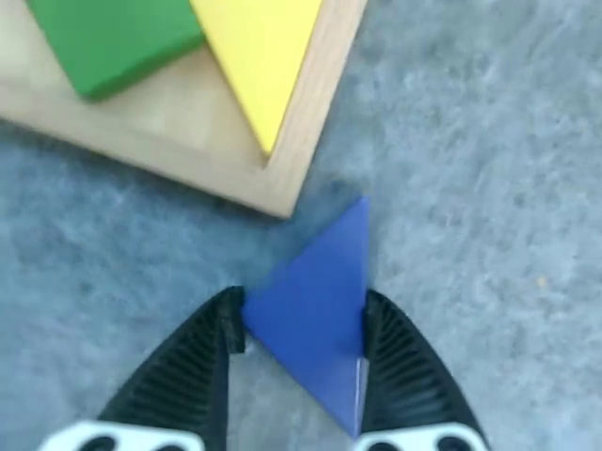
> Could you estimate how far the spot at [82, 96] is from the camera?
The spot at [82, 96] sits about 106 mm away.
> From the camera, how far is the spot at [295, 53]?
I'd estimate 103 mm.
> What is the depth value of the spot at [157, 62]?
106 mm from the camera.
